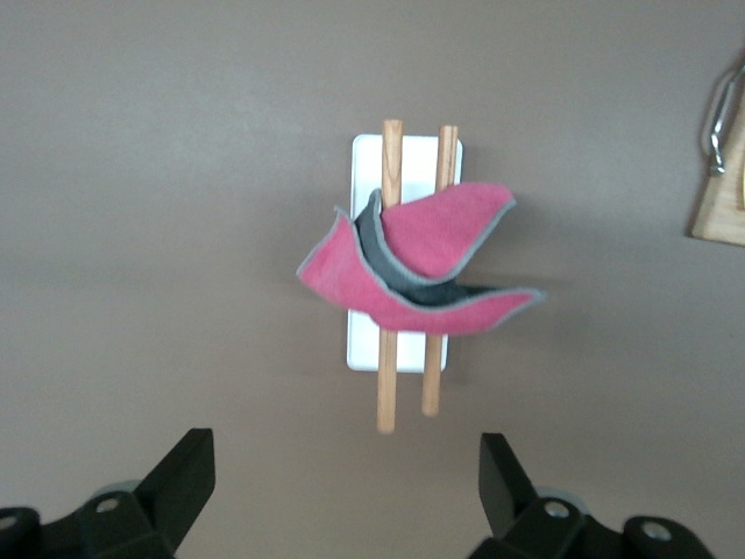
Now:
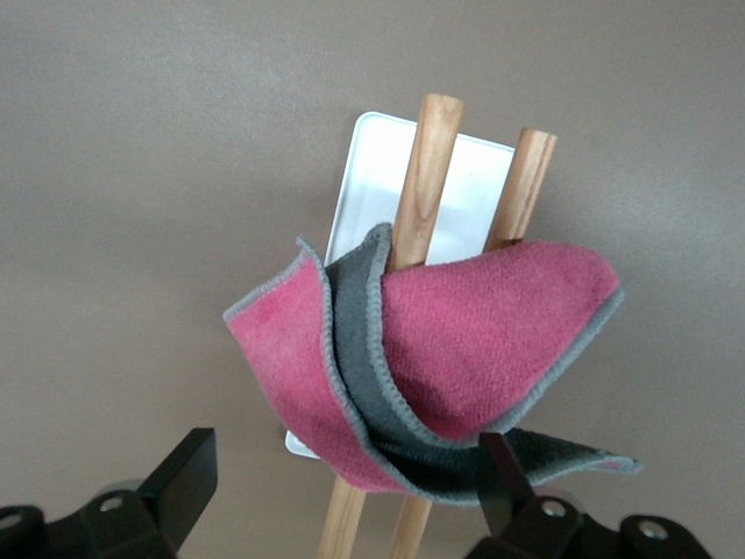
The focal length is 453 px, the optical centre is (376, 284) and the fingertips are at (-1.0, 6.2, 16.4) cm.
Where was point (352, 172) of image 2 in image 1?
[356, 174]
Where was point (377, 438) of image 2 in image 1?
[391, 290]
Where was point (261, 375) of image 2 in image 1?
[327, 292]
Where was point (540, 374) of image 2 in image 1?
[469, 245]
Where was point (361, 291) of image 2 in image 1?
[371, 222]
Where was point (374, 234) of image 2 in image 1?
[372, 196]
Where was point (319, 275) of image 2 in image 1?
[349, 223]
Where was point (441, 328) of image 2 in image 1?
[414, 231]
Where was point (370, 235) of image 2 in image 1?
[370, 197]
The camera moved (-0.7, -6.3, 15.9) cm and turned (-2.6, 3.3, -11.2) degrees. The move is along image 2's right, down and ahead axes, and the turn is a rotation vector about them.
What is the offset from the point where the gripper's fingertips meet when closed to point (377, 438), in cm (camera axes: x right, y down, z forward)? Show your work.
Match in image 1: (391, 290)
Lens distortion: small
With the camera's turn undone = (391, 290) rotated by (2.6, -3.3, 11.2) degrees = (366, 270)
Parallax in y = 270 - 438 = -168 px
Pixels from centre = 270 - 284 = -14 px
Depth = (focal length * move down - pixels from centre * move ahead) / parallax = (453 * (-6.3) - (-14) * 15.9) / (-168) = (-2853.9 - (-222.6)) / (-168) = -2631.3 / (-168) = 15.7 cm
Right of the camera = (x - centre x) * depth / focal length = (377 - 376) * 15.7 / 453 = 0.0 cm
Down from the camera = (y - centre y) * depth / focal length = (438 - 284) * 15.7 / 453 = 5.3 cm
Offset = (right, down, depth) - fingertips = (0.0, 5.3, 15.7) - (-1.0, 6.2, 16.4) = (1.0, -0.9, -0.7) cm
Would closing now pinch that exact spot? yes
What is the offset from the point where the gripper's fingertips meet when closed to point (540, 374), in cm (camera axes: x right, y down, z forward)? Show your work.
Match in image 1: (469, 245)
Lens distortion: small
With the camera's turn undone = (469, 245) rotated by (2.6, -3.3, 11.2) degrees = (450, 241)
Parallax in y = 241 - 374 = -133 px
Pixels from centre = 241 - 284 = -43 px
Depth = (focal length * move down - pixels from centre * move ahead) / parallax = (453 * (-6.3) - (-43) * 15.9) / (-133) = (-2853.9 - (-683.7)) / (-133) = -2170.2 / (-133) = 16.3 cm
Right of the camera = (x - centre x) * depth / focal length = (540 - 376) * 16.3 / 453 = 5.9 cm
Down from the camera = (y - centre y) * depth / focal length = (374 - 284) * 16.3 / 453 = 3.2 cm
Offset = (right, down, depth) - fingertips = (5.9, 3.2, 16.3) - (-1.0, 6.2, 16.4) = (6.9, -3.0, -0.1) cm
Would closing now pinch that exact spot? no
